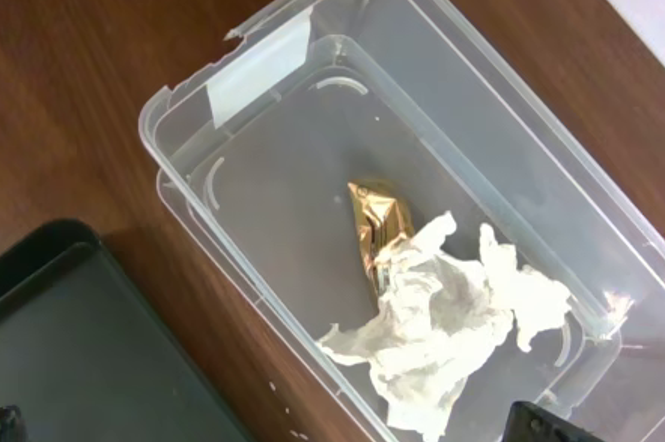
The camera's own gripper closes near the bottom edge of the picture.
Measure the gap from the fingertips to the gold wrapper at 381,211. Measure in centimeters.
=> 25.8
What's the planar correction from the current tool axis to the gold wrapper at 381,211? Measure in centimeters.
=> right 7.5, then down 4.5
